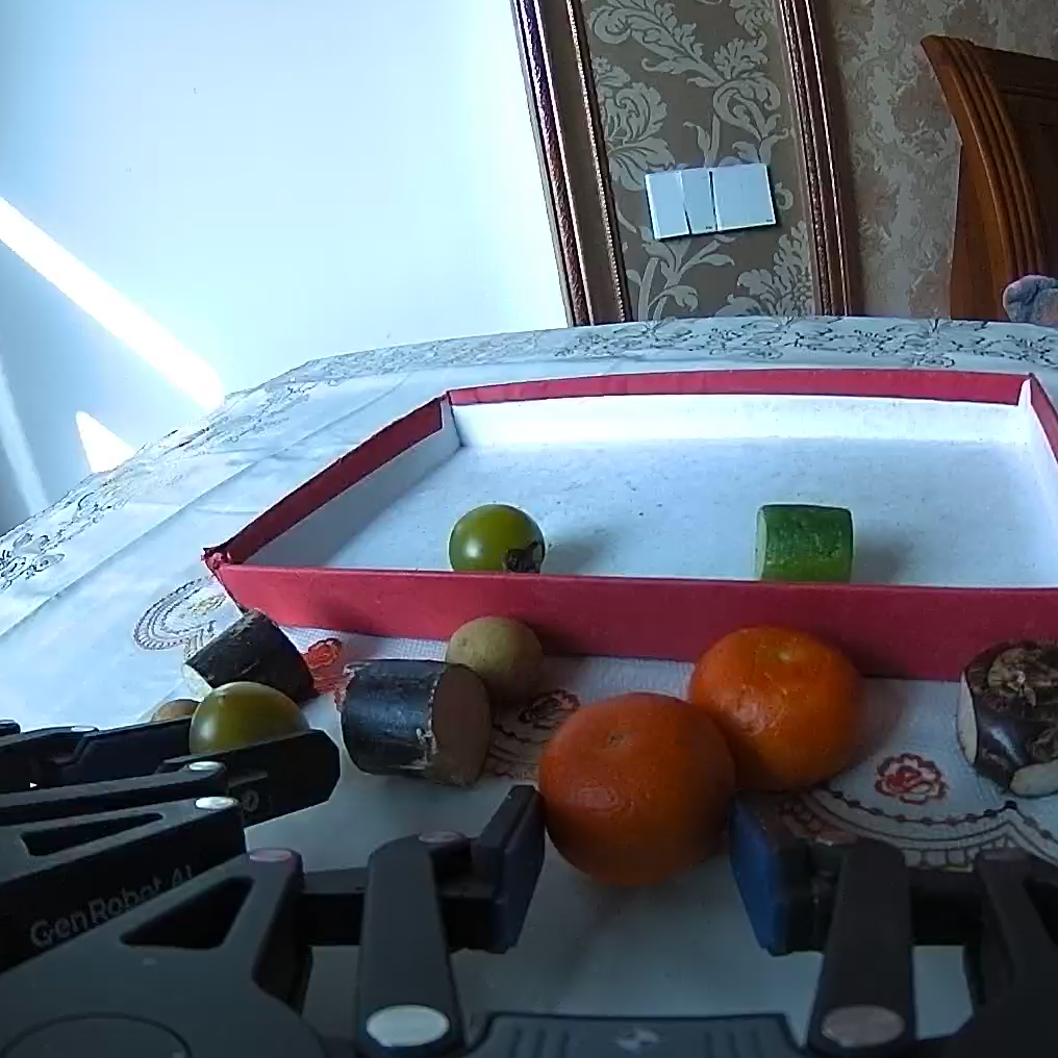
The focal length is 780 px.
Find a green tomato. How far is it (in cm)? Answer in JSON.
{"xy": [493, 535], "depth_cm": 26.9}
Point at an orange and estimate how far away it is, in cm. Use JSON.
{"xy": [637, 771], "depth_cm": 13.5}
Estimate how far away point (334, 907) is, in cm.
8.3
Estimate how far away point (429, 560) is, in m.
0.32
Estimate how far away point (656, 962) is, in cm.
15.1
